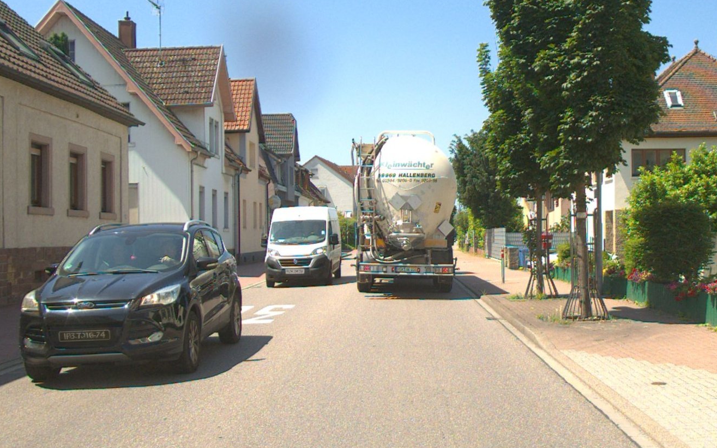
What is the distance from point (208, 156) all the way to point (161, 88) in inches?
145

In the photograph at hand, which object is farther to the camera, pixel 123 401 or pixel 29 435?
pixel 123 401

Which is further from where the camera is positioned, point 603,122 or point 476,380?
point 603,122

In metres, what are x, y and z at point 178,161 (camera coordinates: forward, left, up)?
(33.74, 6.74, 2.24)

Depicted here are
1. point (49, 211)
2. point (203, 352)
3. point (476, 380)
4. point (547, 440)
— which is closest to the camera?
point (547, 440)

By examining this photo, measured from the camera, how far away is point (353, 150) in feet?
68.4

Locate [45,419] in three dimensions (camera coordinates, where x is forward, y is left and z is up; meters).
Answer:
(7.81, 2.69, -1.61)

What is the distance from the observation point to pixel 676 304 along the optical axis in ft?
47.8

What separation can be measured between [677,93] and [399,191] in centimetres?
2763

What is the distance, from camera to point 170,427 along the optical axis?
23.4 feet

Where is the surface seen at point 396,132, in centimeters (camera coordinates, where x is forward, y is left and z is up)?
(2130, -93, 212)

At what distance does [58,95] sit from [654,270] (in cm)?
1362

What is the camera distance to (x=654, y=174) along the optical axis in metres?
38.7

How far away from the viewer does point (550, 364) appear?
407 inches

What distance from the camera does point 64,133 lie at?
21574mm

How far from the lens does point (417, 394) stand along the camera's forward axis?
837 centimetres

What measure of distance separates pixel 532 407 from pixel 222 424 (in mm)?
2653

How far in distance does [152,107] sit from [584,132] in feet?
75.7

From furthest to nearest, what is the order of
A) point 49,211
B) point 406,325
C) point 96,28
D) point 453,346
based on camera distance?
1. point 96,28
2. point 49,211
3. point 406,325
4. point 453,346

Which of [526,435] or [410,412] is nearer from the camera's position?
[526,435]

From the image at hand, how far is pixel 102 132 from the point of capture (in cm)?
2412

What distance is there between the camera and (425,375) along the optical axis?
9489 mm

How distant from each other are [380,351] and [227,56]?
28.8m
